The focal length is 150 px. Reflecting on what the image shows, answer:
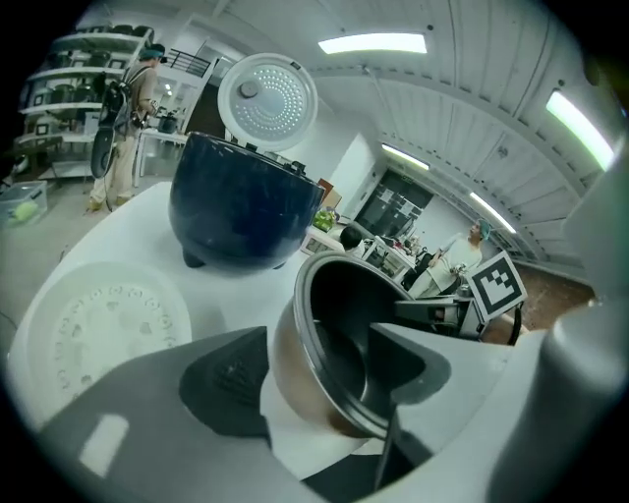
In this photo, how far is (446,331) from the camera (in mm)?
159

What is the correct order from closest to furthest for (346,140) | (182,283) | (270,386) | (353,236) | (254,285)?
(270,386), (182,283), (254,285), (353,236), (346,140)

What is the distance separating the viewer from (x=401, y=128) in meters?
2.27

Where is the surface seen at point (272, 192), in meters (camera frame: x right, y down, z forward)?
(-0.059, -0.083, 0.187)

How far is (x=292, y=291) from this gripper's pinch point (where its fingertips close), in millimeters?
210

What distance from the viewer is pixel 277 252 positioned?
25.0cm

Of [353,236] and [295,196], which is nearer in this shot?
[295,196]

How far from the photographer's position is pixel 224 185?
0.16m

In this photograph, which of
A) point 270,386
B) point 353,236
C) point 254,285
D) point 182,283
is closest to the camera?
point 270,386

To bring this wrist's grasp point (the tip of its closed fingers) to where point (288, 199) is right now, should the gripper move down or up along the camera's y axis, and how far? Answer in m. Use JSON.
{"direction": "up", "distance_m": 0.132}

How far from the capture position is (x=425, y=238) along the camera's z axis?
4178 mm

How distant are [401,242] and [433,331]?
9.016 ft

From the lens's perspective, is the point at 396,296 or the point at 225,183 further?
the point at 396,296

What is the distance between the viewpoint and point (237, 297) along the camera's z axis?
22.6cm

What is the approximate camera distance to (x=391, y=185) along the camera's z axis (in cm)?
460.0

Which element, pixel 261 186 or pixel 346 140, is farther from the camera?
pixel 346 140

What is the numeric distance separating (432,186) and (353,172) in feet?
7.90

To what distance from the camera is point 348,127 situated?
2770 millimetres

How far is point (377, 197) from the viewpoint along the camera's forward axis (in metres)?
4.99

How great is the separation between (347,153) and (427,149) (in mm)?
1792

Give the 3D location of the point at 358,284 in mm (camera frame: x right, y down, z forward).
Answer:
(67, 49, 231)

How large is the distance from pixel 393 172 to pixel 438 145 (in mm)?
2625

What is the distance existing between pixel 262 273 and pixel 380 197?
5620 millimetres

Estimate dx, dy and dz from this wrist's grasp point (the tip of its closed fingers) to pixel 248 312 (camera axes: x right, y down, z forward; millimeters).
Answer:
(-116, 41, 104)

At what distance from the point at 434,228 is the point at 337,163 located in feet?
11.88

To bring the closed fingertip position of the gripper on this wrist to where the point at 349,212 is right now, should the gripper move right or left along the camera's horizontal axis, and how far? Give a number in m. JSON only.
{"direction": "right", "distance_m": 1.130}

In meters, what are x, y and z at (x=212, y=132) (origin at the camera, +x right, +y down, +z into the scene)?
(-3.259, -3.832, 3.286)
